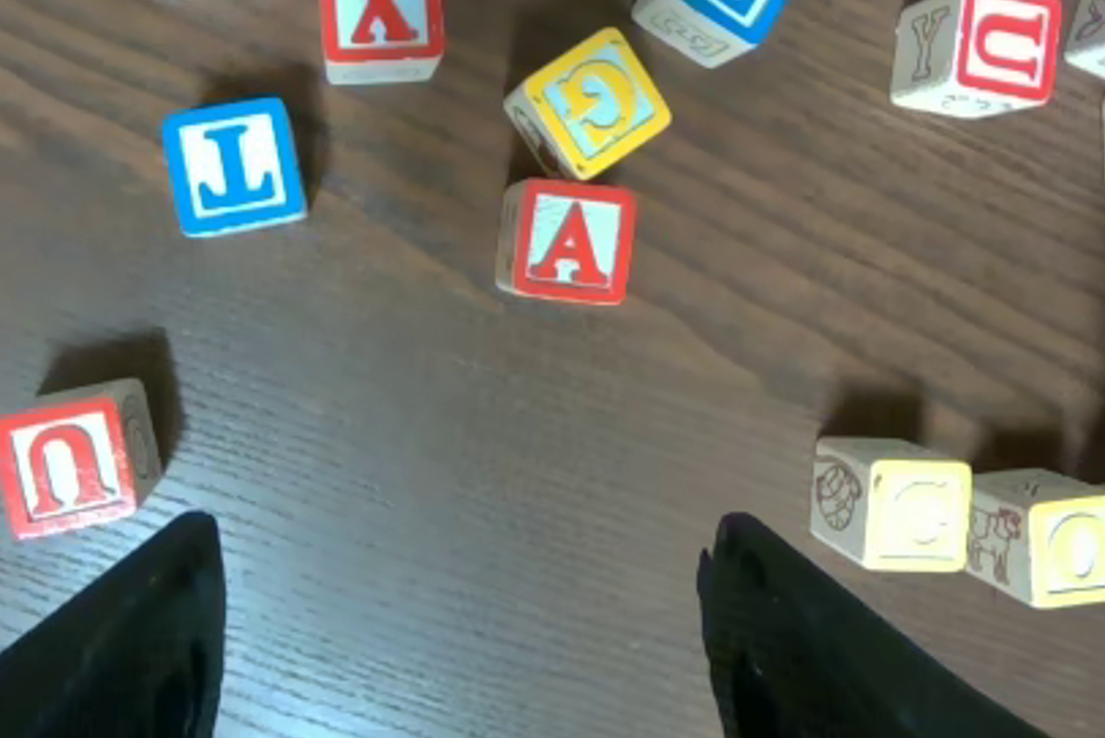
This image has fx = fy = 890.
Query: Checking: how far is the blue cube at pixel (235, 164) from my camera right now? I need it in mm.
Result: 217 mm
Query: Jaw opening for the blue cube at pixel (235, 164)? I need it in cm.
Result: 3.0 cm
